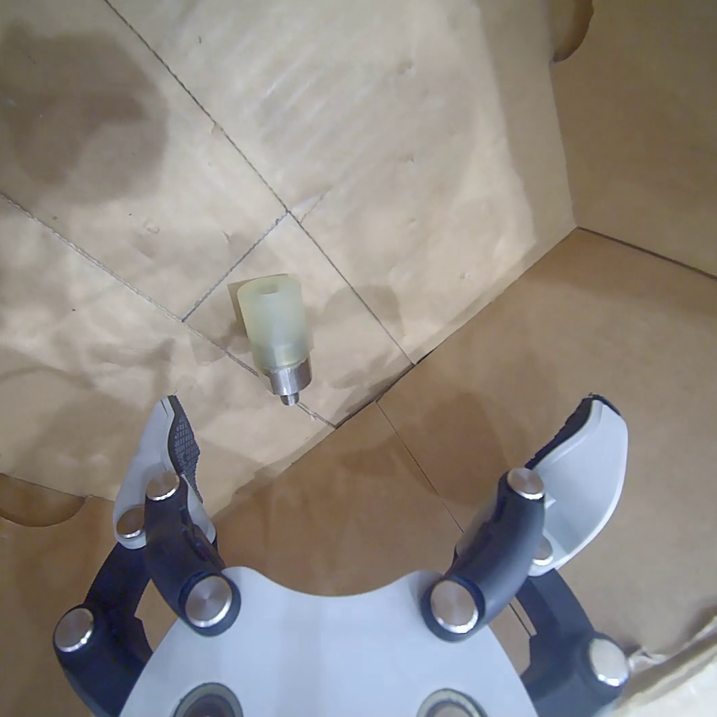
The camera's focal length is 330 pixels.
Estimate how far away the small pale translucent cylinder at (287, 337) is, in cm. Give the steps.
Real span ≈ 2.6 cm
Endpoints: (250, 347), (310, 332)
Span in the image = √((310 − 250)² + (347 − 332)²) = 62 px
Distance from the camera = focal length × real span / span in the image = 330 × 2.6 / 62 = 13.8 cm
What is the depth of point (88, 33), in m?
0.078
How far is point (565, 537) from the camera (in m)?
0.073
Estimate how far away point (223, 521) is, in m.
0.219
